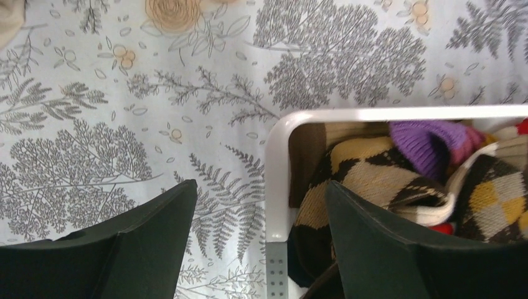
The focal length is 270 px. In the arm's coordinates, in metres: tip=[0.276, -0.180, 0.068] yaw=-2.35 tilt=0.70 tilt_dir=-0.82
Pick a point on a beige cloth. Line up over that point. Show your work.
Beige cloth: pixel (17, 18)
Going straight down, the gripper lands at: (259, 162)
Gap right in the image ~ -0.170 m
Gap up in the image ~ 0.104 m
Image right, in the arm's axes = (cos(yaw), sin(yaw)) = (cos(-2.35), sin(-2.35)) = (-0.703, -0.711)
Image up, in the arm's axes = (-sin(yaw), cos(yaw)) = (0.711, -0.703)
Move = gap right * image right + gap up * image up = -0.170 * (-0.703, -0.711) + 0.104 * (0.711, -0.703) = (0.193, 0.048) m
Goal = tip + move = (0.276, -0.180) + (0.193, 0.048) = (0.469, -0.132) m
Distance to move = sqrt(0.193**2 + 0.048**2) = 0.199 m
Lined up to begin with (within 0.02 m)? 0.199 >= 0.02, so no
